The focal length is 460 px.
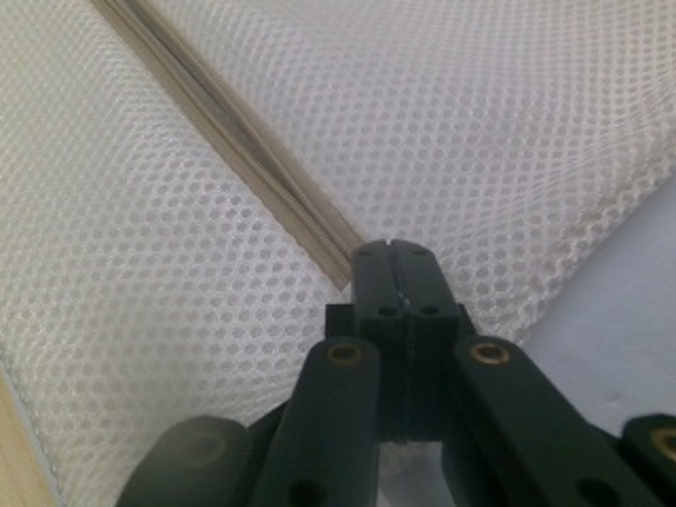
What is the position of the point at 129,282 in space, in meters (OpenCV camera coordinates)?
(-0.052, 0.007, 0.116)

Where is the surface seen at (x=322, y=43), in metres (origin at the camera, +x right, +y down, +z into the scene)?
(-0.006, -0.077, 0.168)

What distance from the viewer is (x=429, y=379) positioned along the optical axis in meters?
0.078

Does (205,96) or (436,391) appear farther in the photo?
(205,96)

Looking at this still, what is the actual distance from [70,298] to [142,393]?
0.119 ft

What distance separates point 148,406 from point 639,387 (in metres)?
0.124

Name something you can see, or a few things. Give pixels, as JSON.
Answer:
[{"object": "band", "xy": [227, 127]}]

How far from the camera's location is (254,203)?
12.6cm

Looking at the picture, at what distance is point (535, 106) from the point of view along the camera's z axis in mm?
147

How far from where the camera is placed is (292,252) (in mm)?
115

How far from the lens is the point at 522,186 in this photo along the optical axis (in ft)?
0.428

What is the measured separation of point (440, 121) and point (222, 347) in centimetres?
9.5

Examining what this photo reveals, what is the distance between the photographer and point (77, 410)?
9.9cm

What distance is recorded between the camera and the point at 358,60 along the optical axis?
16.3cm

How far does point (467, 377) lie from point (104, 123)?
0.496ft

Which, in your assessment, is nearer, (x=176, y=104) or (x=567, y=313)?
(x=567, y=313)

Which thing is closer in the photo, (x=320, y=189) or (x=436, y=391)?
(x=436, y=391)

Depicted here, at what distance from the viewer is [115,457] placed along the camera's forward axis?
3.73 inches
